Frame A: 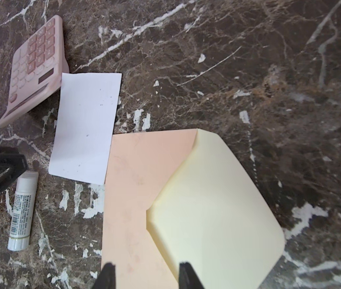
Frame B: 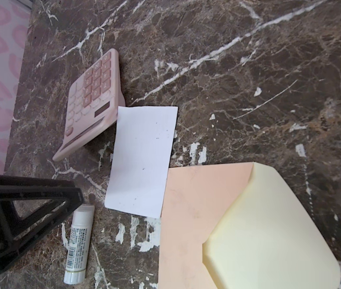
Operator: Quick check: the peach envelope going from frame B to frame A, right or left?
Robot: Left.
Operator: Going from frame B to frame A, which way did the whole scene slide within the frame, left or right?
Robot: Left.
